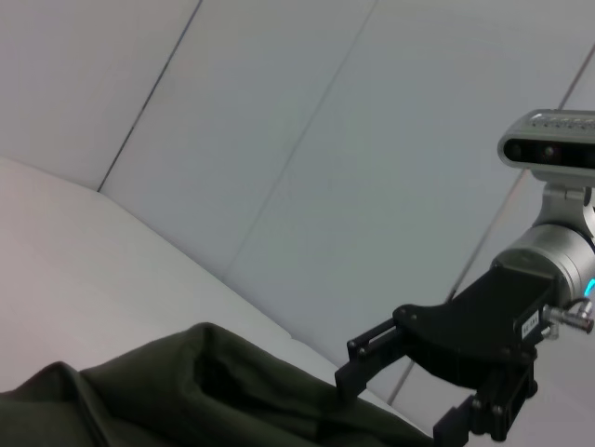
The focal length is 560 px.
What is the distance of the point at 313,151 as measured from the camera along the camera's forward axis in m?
1.058

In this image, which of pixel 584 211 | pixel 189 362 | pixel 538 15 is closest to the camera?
pixel 189 362

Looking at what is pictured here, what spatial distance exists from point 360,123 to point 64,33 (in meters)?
0.563

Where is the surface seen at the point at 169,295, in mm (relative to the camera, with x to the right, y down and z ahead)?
(-167, 94, 780)

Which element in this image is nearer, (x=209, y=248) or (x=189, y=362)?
(x=189, y=362)

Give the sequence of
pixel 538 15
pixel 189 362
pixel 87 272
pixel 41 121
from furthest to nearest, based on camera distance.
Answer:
pixel 41 121, pixel 538 15, pixel 87 272, pixel 189 362

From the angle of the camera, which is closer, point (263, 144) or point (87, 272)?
point (87, 272)

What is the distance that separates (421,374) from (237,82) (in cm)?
68.0

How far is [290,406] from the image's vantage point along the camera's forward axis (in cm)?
31.7

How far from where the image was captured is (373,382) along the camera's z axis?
2.964ft

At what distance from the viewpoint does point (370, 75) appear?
3.413 ft

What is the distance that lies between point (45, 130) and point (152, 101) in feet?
0.805

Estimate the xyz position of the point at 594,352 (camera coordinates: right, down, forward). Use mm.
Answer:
(410, 169, 775)

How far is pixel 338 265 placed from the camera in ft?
3.212

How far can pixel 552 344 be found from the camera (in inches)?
31.45

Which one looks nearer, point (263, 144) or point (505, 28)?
point (505, 28)

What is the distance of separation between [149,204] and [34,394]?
908 mm

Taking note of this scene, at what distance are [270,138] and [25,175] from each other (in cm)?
44.6

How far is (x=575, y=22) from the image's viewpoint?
88.8 cm

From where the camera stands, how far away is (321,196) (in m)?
1.028

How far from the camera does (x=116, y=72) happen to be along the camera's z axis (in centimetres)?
116.7

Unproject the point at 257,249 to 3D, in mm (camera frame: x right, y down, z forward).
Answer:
(-65, 41, 1066)

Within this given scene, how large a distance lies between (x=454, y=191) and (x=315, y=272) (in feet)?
0.891
